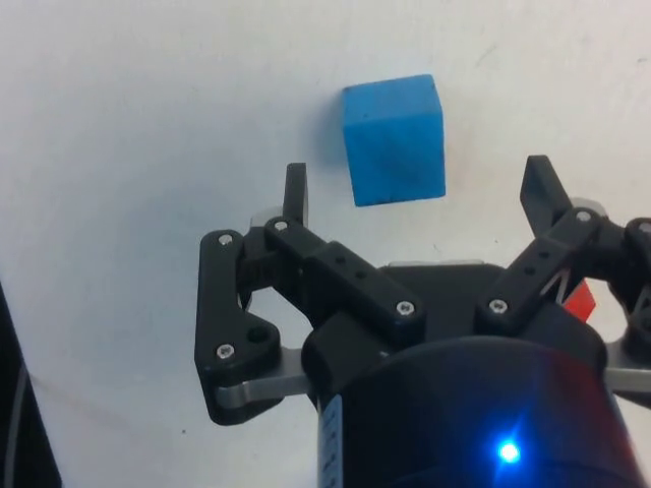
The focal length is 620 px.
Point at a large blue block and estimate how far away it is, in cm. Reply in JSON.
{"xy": [394, 138], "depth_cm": 31.0}
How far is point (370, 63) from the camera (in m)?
0.340
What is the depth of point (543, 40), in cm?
33.0
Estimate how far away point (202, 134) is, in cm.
37.1
